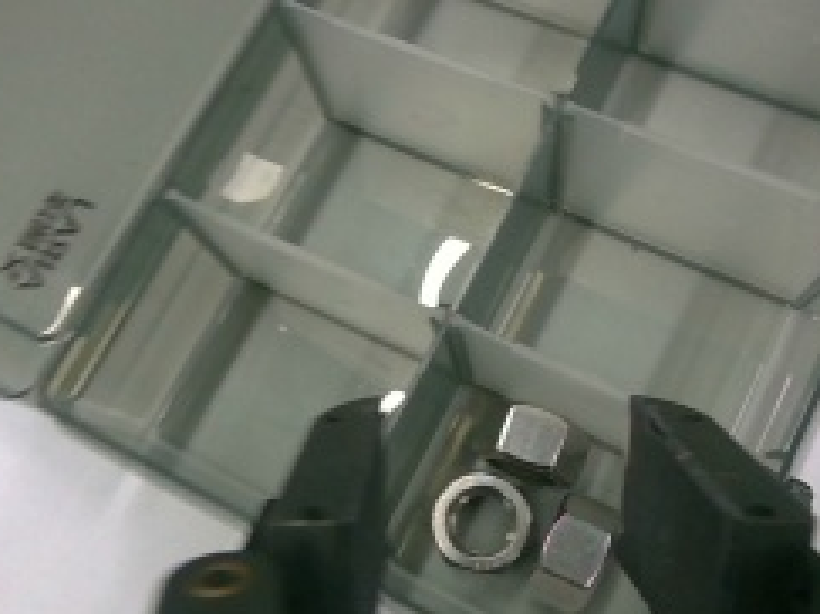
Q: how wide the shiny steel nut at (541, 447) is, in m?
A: 0.013 metres
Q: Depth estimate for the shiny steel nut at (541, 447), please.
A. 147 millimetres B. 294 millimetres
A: A
